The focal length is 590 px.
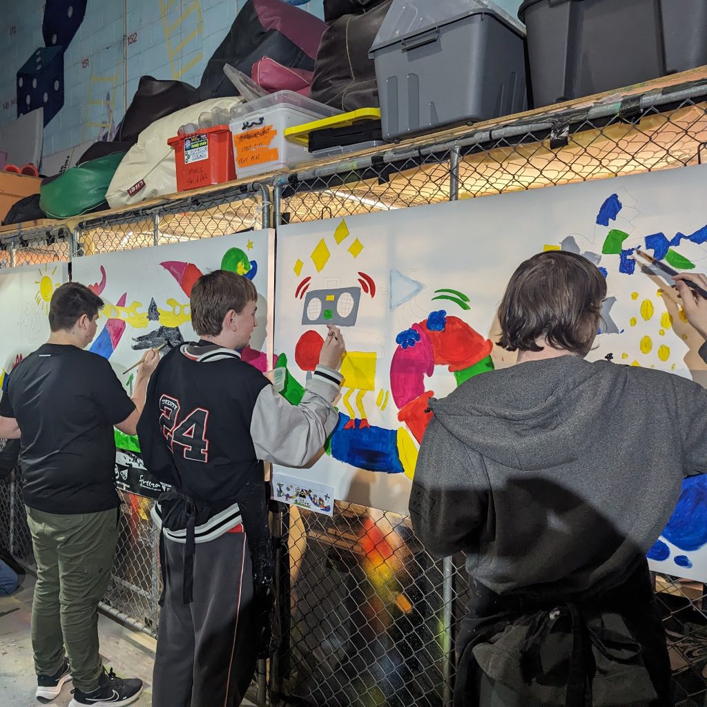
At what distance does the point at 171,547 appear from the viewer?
2006 mm

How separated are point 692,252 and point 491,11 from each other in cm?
92

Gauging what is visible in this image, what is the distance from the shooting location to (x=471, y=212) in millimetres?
1786

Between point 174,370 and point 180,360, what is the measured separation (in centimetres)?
4

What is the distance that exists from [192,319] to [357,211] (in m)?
1.21

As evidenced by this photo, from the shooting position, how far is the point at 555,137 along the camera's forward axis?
1.64 metres

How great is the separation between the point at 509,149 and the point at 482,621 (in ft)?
4.44

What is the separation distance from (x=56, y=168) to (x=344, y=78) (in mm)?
3859

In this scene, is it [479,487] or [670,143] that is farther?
[670,143]

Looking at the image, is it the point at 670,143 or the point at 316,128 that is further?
the point at 316,128

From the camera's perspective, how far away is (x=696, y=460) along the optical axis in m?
1.18

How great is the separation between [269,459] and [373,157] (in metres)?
1.07

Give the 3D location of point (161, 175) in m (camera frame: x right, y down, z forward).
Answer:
(-0.93, -0.86, 2.87)

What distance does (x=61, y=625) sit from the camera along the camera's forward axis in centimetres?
245

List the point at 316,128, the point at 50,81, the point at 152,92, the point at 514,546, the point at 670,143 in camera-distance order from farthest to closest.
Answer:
1. the point at 50,81
2. the point at 152,92
3. the point at 316,128
4. the point at 670,143
5. the point at 514,546

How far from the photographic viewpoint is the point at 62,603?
7.98 feet

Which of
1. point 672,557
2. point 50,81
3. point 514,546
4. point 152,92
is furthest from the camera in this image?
point 50,81

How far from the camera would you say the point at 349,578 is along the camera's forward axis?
280 centimetres

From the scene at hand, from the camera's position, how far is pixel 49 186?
3.39 meters

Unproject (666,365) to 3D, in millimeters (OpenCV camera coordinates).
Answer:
(786, 30, 1486)

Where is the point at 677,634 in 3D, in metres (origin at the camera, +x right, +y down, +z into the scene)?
(1.22, 1.06, 2.23)

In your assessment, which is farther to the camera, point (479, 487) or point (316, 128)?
point (316, 128)

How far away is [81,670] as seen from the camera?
2449 millimetres
